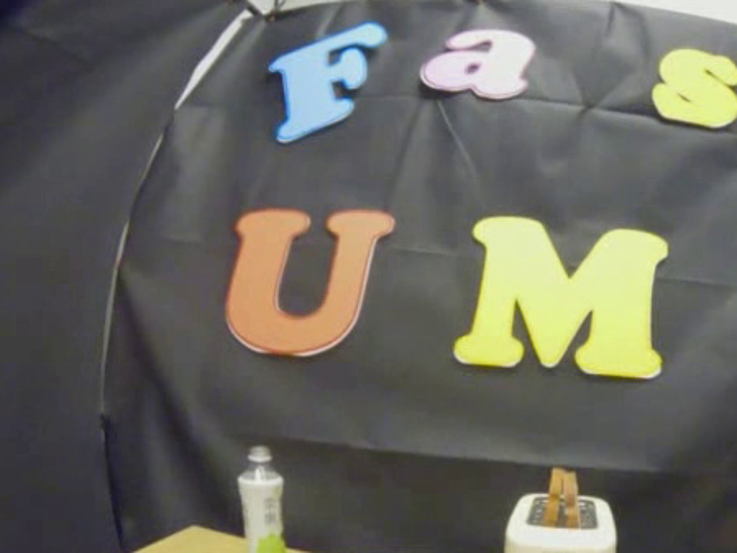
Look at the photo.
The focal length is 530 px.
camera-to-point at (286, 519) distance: 83.9 cm
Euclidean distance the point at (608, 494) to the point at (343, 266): 64.1 cm
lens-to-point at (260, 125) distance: 114.3 cm
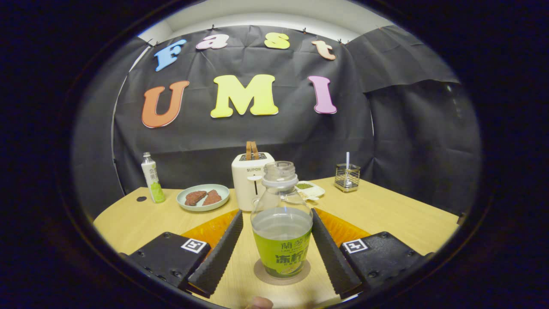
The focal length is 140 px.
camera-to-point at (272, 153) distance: 67.5 cm
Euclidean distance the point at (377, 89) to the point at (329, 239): 109.6 cm
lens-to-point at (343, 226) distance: 9.9 cm
